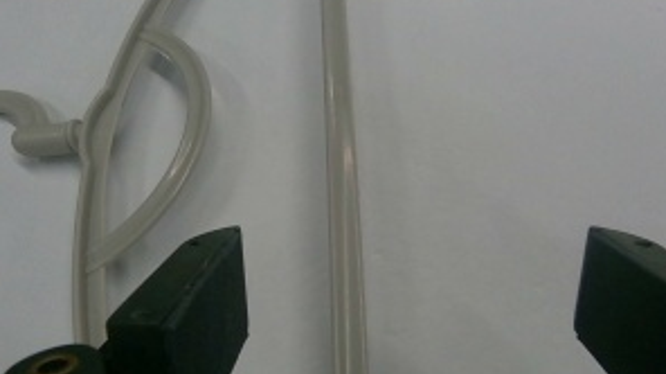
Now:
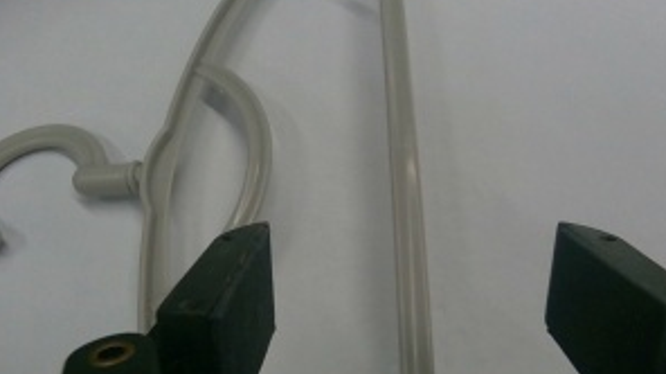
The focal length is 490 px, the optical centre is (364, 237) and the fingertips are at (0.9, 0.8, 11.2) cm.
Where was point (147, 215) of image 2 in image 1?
[85, 169]
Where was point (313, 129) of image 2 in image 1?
[257, 91]
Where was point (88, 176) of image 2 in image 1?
[27, 135]
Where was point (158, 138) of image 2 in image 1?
[99, 97]
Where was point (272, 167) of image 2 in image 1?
[215, 126]
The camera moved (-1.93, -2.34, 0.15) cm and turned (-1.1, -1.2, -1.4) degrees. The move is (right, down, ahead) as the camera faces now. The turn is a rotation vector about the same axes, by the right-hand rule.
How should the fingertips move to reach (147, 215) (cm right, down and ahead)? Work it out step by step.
Same point in image 1: (85, 169)
Lens distortion: small
Corrected for the turn = (85, 169) rotated by (1.1, 1.2, 1.4) degrees = (99, 154)
Disparity in y = 154 - 215 = -61 px
Pixels from centre = 154 - 237 = -83 px
Depth = (focal length * move down - pixels from centre * move ahead) / disparity = (490 * (-2.34) - (-83) * 0.15) / (-61) = (-1146.6 - (-12.45)) / (-61) = -1134.15 / (-61) = 18.6 cm
Right of the camera = (x - centre x) * depth / focal length = (147 - 364) * 18.6 / 490 = -8.2 cm
Down from the camera = (y - centre y) * depth / focal length = (215 - 237) * 18.6 / 490 = -0.8 cm
From the fingertips = (right, down, depth) - fingertips = (-8.2, -0.8, 18.6) - (0.9, 0.8, 11.2) = (-9.1, -1.6, 7.4) cm
Would closing now pinch that exact spot? no
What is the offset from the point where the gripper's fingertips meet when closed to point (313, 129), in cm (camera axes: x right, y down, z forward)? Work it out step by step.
Same point in image 1: (257, 91)
Lens distortion: small
Corrected for the turn = (257, 91) rotated by (1.1, 1.2, 1.4) degrees = (271, 79)
Disparity in y = 79 - 129 = -50 px
Pixels from centre = 79 - 237 = -158 px
Depth = (focal length * move down - pixels from centre * move ahead) / disparity = (490 * (-2.34) - (-158) * 0.15) / (-50) = (-1146.6 - (-23.7)) / (-50) = -1122.9 / (-50) = 22.5 cm
Right of the camera = (x - centre x) * depth / focal length = (313 - 364) * 22.5 / 490 = -2.3 cm
Down from the camera = (y - centre y) * depth / focal length = (129 - 237) * 22.5 / 490 = -5.0 cm
From the fingertips = (right, down, depth) - fingertips = (-2.3, -5.0, 22.5) - (0.9, 0.8, 11.2) = (-3.2, -5.8, 11.3) cm
Would closing now pinch that exact spot? no
